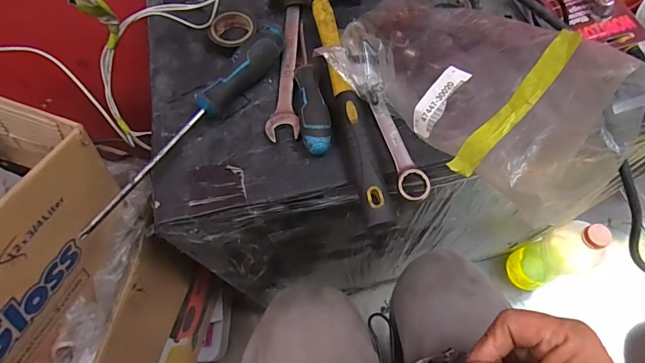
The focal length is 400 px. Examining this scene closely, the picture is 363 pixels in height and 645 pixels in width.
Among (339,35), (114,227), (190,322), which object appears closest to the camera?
(339,35)

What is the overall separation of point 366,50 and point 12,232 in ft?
1.104

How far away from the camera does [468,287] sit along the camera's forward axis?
0.427 m

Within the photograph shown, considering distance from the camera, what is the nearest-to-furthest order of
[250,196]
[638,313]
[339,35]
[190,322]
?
1. [250,196]
2. [339,35]
3. [190,322]
4. [638,313]

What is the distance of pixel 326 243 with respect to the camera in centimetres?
50.1

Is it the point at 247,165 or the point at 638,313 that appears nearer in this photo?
the point at 247,165

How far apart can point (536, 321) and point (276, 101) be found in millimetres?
294

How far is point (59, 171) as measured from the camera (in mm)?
376

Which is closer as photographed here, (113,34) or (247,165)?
(247,165)

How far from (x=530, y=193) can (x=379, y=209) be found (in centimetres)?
12.3

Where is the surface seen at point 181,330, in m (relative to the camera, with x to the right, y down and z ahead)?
(-0.214, 0.228, 0.640)

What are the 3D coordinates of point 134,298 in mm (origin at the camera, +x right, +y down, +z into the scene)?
(-206, 128, 461)

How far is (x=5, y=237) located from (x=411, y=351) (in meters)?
0.391

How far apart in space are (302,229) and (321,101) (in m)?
0.149

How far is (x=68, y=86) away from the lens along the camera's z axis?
2.050 feet

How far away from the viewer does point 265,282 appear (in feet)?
2.022

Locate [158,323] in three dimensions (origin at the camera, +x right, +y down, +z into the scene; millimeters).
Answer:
(-209, 181, 537)

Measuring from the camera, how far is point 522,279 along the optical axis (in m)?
0.857

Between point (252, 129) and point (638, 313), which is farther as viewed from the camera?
point (638, 313)

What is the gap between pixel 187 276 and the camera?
1.957 ft

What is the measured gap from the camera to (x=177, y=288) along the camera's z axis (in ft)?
1.865

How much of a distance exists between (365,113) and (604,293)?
0.923 m

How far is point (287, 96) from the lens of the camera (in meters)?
0.399
